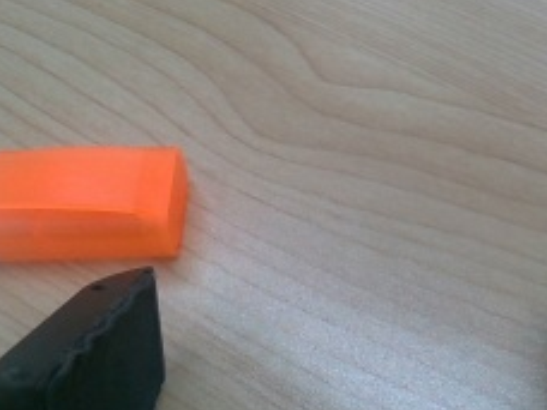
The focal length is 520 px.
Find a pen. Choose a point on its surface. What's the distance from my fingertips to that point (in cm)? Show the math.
Where the fingertips would meet: at (371, 296), depth ≈ 11.2 cm
Pen: at (70, 202), depth ≈ 10.3 cm
Forward = object depth − fingertip depth = 10.3 − 11.2 = -0.9 cm
Right of the fingertips ≈ -6.0 cm
Down from the fingertips ≈ -1.9 cm
Total distance = √(forward² + right² + down²) = √((-0.9)² + (-6.0)² + (-1.9)²) = 6.4 cm
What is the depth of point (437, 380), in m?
0.101
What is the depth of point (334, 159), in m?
0.127
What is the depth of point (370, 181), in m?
0.124
